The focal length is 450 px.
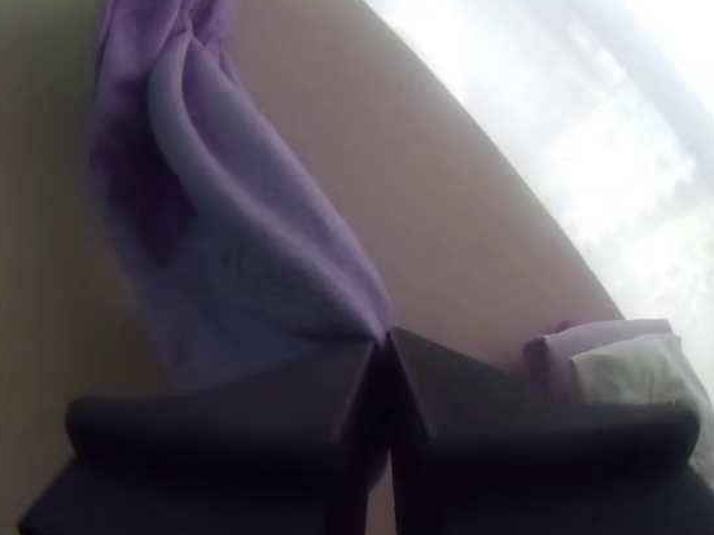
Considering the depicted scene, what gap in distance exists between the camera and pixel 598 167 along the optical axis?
2.045 feet

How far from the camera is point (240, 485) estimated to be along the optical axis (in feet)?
0.133

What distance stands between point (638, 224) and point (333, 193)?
52.4 centimetres

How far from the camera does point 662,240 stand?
0.586 meters

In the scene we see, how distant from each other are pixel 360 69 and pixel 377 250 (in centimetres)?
22.7

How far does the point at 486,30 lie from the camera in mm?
651

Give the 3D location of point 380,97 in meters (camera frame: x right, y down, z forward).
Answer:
(0.024, -0.181, 0.452)

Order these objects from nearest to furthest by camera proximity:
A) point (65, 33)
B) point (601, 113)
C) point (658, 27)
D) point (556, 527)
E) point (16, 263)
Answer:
point (556, 527), point (16, 263), point (65, 33), point (658, 27), point (601, 113)

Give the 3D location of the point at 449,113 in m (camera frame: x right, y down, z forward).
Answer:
(0.107, -0.180, 0.493)

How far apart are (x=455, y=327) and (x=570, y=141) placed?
0.451 meters

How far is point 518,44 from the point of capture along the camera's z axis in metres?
0.624

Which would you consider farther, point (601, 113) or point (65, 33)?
point (601, 113)

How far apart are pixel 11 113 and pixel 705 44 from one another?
79.9cm

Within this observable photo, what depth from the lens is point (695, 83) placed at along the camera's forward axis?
1.480 feet

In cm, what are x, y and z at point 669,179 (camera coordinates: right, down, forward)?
(47.0, -12.3, 54.2)

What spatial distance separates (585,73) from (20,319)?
742 mm

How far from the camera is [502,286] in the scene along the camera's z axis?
41.0cm

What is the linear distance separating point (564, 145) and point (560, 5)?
23.0cm

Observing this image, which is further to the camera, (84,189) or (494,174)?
(494,174)

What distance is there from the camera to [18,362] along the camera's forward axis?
217mm

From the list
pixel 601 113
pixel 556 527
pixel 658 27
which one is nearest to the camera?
pixel 556 527

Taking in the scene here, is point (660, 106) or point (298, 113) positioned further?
point (660, 106)

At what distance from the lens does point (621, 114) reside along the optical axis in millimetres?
558
